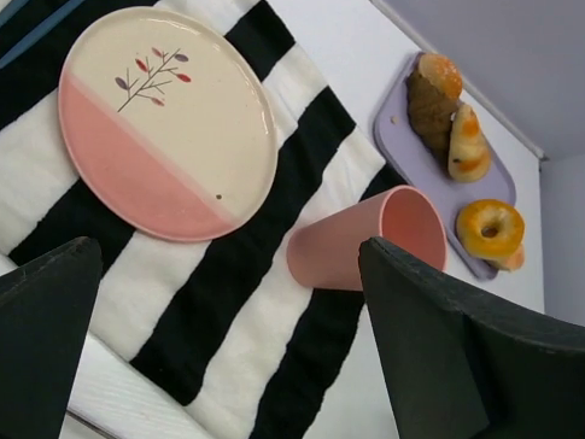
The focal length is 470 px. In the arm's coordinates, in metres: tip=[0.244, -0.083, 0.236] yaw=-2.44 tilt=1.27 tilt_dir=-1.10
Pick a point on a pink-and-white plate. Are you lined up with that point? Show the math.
Pink-and-white plate: at (168, 123)
Going straight down, the gripper lands at: (47, 300)
Error right in the picture: about 0.079 m
Error up in the picture: about 0.151 m
Picture right, in the arm's axes = (cos(yaw), sin(yaw)) = (cos(-2.44), sin(-2.44)) = (-0.764, -0.645)
Picture up, in the arm's axes = (-sin(yaw), cos(yaw)) = (0.645, -0.764)
Move = error right * picture right + error up * picture up = 0.079 * (-0.764, -0.645) + 0.151 * (0.645, -0.764) = (0.037, -0.166) m
Target = tip + move = (0.244, -0.083) + (0.037, -0.166) = (0.281, -0.249) m
Length of the move = sqrt(0.037^2 + (-0.166)^2) = 0.170 m
Lined up (within 0.02 m)? 0.170 >= 0.02, so no
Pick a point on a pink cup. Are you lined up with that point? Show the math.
Pink cup: at (398, 214)
Going straight down, the gripper lands at: (47, 300)
Error right in the picture: about 0.261 m
Error up in the picture: about 0.079 m
Picture right, in the arm's axes = (cos(yaw), sin(yaw)) = (cos(-2.44), sin(-2.44)) = (-0.764, -0.645)
Picture up, in the arm's axes = (-sin(yaw), cos(yaw)) = (0.645, -0.764)
Move = error right * picture right + error up * picture up = 0.261 * (-0.764, -0.645) + 0.079 * (0.645, -0.764) = (-0.148, -0.229) m
Target = tip + move = (0.244, -0.083) + (-0.148, -0.229) = (0.096, -0.312) m
Length of the move = sqrt((-0.148)^2 + (-0.229)^2) = 0.273 m
Lined up (within 0.02 m)? 0.273 >= 0.02, so no
